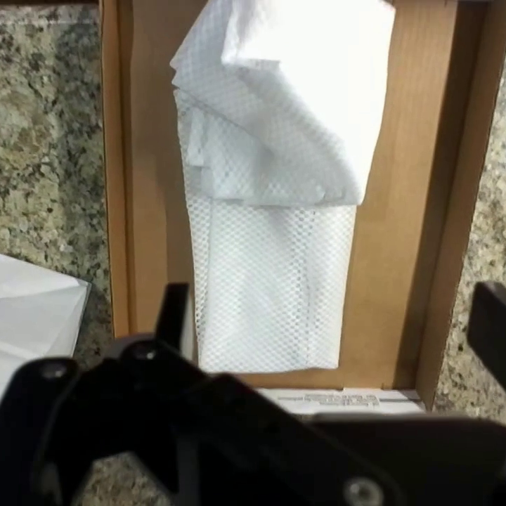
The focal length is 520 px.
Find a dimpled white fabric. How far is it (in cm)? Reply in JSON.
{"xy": [280, 62], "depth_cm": 36.5}
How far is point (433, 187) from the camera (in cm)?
49.0
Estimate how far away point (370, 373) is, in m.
0.549
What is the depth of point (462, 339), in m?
0.539
